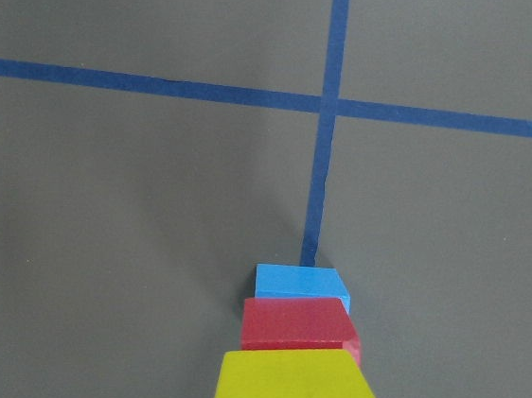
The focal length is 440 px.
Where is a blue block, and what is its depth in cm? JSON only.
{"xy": [277, 281], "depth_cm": 25.0}
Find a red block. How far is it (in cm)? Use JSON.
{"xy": [277, 323], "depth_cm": 19.5}
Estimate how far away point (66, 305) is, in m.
0.28
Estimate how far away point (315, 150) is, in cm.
26.7
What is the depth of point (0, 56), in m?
0.26
